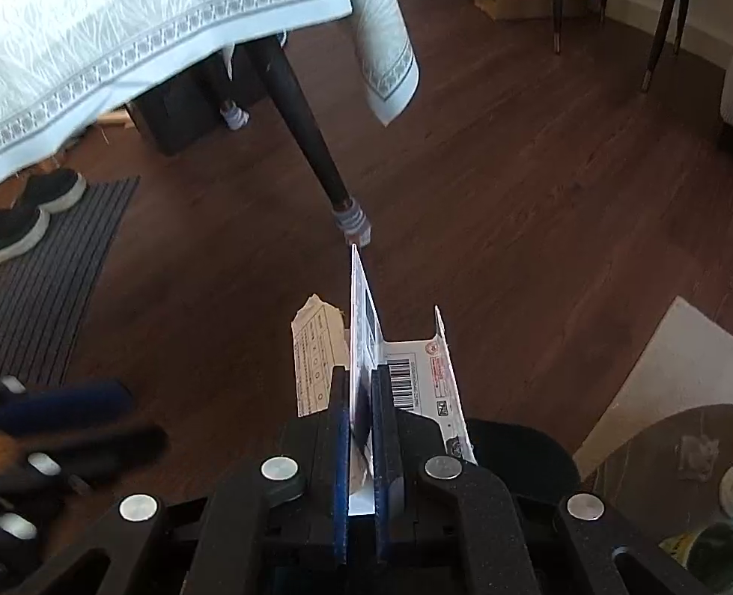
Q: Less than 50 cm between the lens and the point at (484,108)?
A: No.
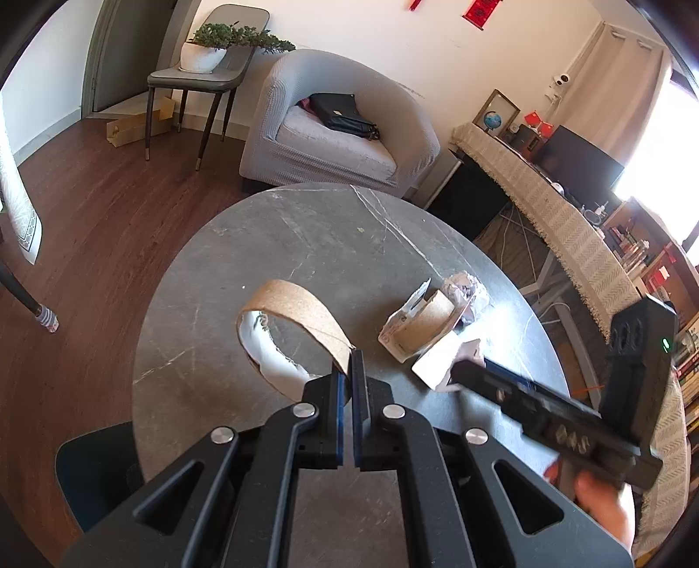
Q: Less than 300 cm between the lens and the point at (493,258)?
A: Yes.
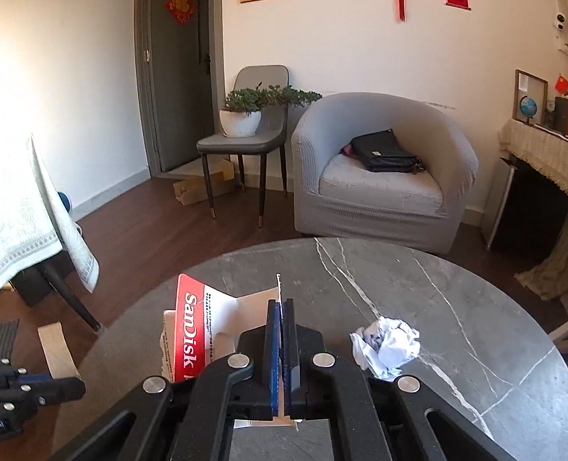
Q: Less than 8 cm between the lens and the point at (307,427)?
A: No.
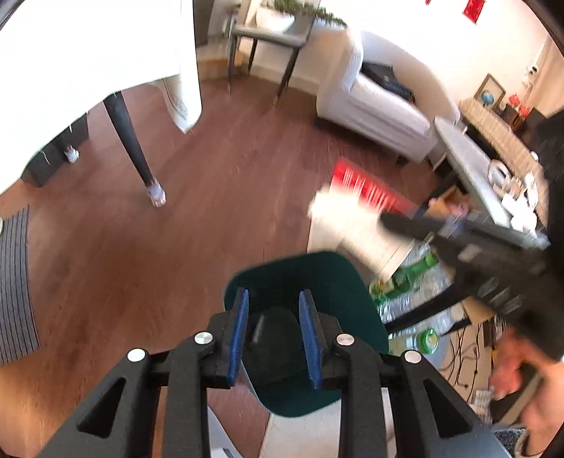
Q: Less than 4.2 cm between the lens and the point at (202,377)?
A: No.
